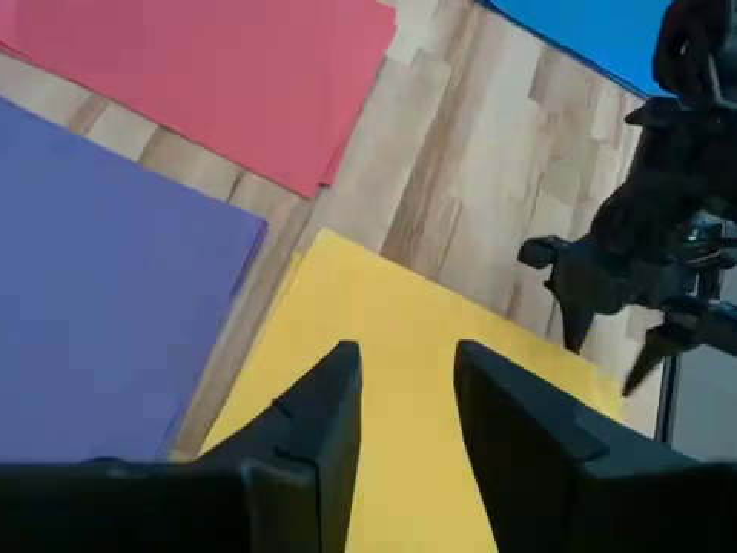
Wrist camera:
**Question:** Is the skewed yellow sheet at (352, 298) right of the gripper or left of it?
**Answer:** left

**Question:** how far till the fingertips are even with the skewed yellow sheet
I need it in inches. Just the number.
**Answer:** 11.9

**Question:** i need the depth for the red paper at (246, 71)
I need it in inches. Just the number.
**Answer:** 18.4

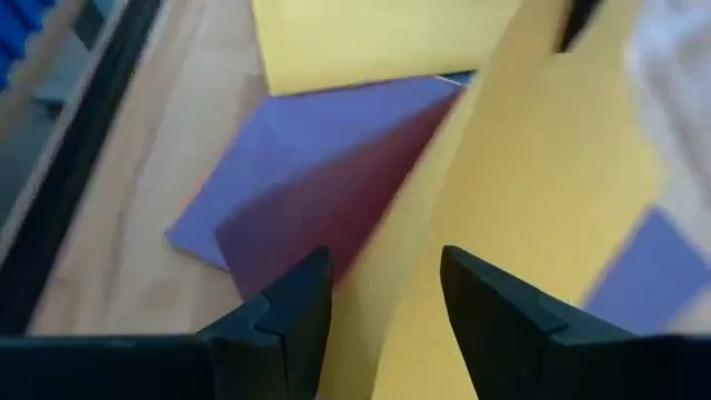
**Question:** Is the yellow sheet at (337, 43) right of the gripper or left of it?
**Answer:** left

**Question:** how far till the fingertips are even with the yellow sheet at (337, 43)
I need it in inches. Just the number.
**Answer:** 11.2

